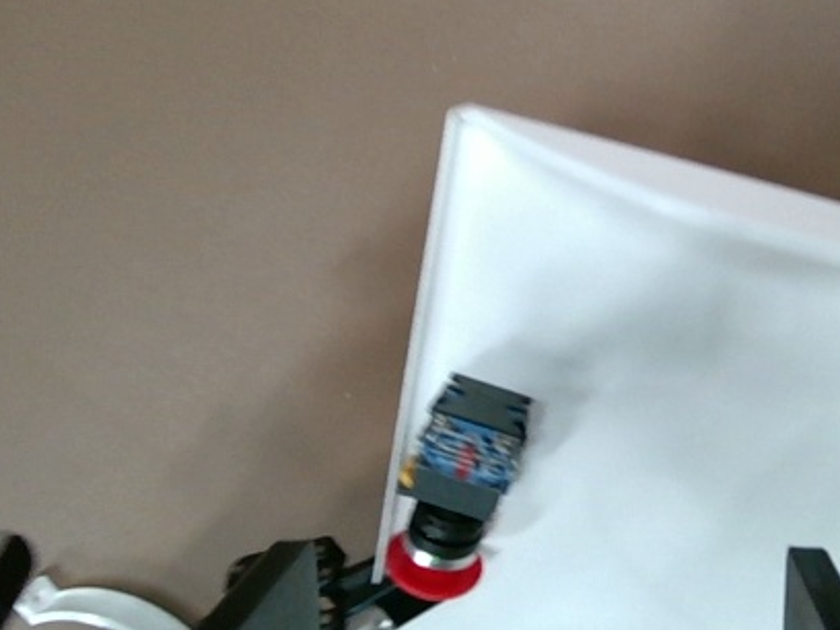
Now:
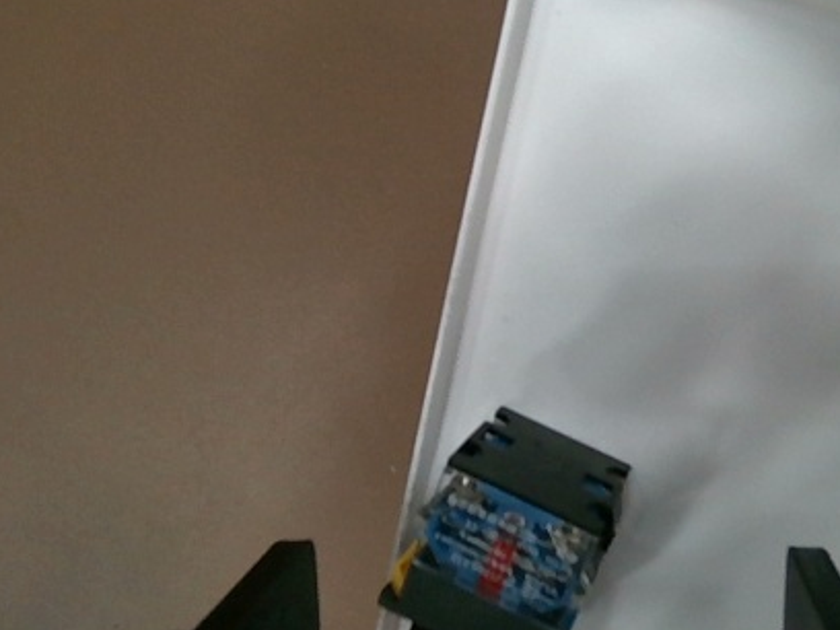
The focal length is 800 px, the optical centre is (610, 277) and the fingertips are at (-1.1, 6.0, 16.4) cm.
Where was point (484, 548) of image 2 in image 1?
[456, 453]
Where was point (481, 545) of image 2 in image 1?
[454, 451]
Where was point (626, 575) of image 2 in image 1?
[540, 458]
